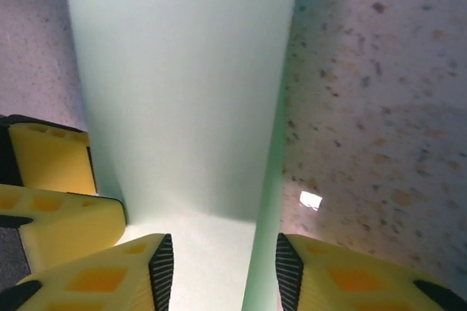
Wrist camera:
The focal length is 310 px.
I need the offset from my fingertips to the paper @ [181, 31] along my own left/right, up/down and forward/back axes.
Left by 0.5 inches, up by 2.3 inches, forward by 1.1 inches.
